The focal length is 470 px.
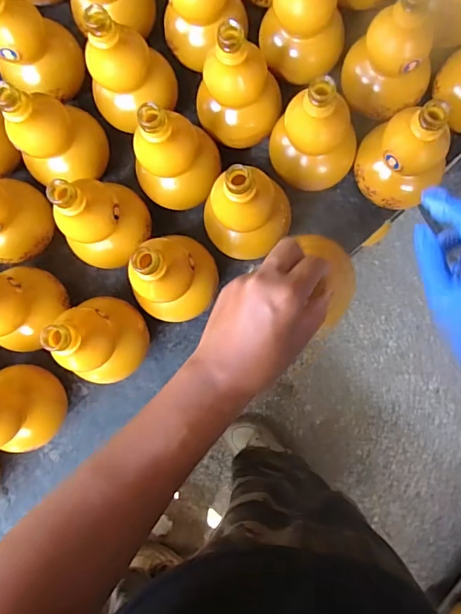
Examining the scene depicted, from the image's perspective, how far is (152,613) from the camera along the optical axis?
0.360 m

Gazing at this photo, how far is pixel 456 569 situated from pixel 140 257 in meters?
1.217

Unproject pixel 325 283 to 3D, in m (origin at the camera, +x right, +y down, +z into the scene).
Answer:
(0.079, -0.020, 0.389)

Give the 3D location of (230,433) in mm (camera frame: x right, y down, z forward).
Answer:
(2, 332, 1229)

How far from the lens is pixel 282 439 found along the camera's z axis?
4.124 ft

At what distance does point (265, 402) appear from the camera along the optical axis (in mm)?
1267

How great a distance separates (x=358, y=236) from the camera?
0.619m

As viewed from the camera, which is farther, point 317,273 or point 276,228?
point 276,228

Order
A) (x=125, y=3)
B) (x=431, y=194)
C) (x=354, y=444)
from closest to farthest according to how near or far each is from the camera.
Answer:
(x=431, y=194) < (x=125, y=3) < (x=354, y=444)

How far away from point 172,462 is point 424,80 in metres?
0.514

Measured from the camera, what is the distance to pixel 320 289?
0.388m

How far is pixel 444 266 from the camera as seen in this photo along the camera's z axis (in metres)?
0.362

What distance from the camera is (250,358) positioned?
0.329 meters

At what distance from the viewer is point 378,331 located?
4.117 ft

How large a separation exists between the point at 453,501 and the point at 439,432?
0.580ft

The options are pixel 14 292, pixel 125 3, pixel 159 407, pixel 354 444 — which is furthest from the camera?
pixel 354 444

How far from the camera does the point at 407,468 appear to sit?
1.218 meters

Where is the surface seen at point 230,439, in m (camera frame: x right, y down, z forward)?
(0.002, 0.346, 1.222)

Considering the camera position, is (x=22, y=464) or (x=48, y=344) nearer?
(x=48, y=344)

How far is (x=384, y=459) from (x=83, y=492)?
110.2 cm

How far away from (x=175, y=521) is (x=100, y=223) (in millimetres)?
1005

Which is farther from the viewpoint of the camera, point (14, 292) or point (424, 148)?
point (14, 292)

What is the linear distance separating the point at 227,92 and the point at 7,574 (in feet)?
1.564
